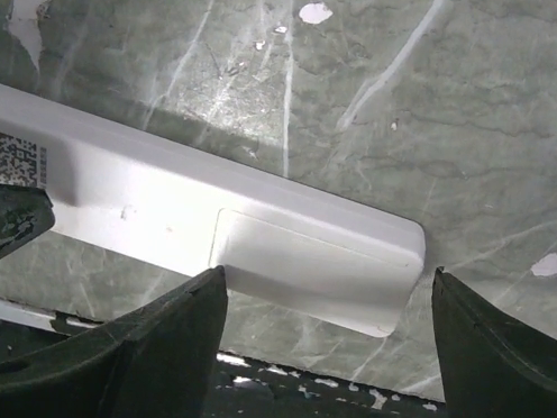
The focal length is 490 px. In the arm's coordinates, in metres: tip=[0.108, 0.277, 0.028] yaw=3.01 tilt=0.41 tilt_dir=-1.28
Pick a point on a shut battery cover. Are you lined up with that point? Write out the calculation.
Shut battery cover: at (310, 248)
Where the gripper would land: (326, 280)
Offset right in the picture ≈ -0.005 m
Offset up in the picture ≈ 0.012 m
Picture right, in the arm's axes = (cos(yaw), sin(yaw)) = (cos(3.01), sin(3.01)) = (-0.991, 0.131)
Picture up, in the arm's axes = (-sin(yaw), cos(yaw)) = (-0.131, -0.991)
Move = offset right × picture right + offset up × picture up = -0.005 × (-0.991, 0.131) + 0.012 × (-0.131, -0.991) = (0.003, -0.013) m
Goal = tip + move = (0.108, 0.277) + (0.003, -0.013) = (0.111, 0.264) m
Distance to move = √(0.003² + (-0.013)²) = 0.013 m
Lined up (within 0.02 m)? 0.013 < 0.02, so yes
